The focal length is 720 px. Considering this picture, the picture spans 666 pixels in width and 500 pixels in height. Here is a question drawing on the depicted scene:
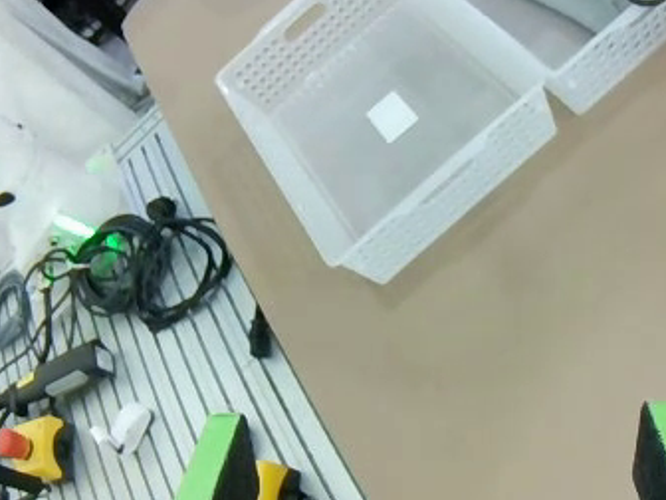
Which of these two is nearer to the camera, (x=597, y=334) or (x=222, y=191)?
(x=597, y=334)

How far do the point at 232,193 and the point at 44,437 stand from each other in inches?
17.02

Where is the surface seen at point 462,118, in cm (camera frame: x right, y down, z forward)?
(11.2, -11.5, 61.3)

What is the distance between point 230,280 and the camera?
0.891 meters

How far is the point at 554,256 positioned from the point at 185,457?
50.9cm

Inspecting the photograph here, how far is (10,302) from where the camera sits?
1134 millimetres

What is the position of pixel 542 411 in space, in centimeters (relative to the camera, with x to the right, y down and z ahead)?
(14.2, 11.3, 47.6)

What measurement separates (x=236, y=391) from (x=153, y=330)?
0.180 metres

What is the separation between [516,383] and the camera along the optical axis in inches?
19.46

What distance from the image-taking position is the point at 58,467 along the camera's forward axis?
2.903 feet

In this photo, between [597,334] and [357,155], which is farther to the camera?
[357,155]

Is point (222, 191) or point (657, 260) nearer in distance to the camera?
point (657, 260)

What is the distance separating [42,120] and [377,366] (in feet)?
6.162

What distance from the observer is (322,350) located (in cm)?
60.0

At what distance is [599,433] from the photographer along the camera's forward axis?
44.8 cm

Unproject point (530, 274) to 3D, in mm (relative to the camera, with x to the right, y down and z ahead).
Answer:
(146, 19, 522)

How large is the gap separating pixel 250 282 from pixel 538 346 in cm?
28.7

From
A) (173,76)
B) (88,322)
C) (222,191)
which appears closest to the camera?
(222,191)

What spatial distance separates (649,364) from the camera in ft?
1.467

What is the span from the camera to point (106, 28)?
9.136 ft

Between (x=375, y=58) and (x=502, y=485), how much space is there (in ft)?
1.408

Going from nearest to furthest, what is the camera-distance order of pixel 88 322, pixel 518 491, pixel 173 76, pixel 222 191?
pixel 518 491 < pixel 222 191 < pixel 173 76 < pixel 88 322

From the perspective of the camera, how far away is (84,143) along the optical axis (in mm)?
2258
